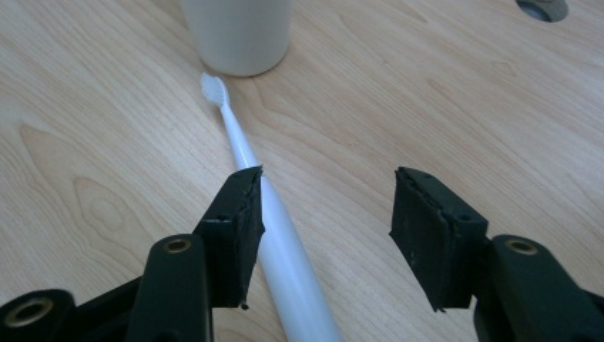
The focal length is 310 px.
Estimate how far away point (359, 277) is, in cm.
17.7
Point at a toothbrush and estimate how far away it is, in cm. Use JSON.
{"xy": [305, 314], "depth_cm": 15.5}
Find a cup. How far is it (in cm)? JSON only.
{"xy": [238, 27], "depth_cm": 18.6}
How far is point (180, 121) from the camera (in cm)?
20.9
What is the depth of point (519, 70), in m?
0.25
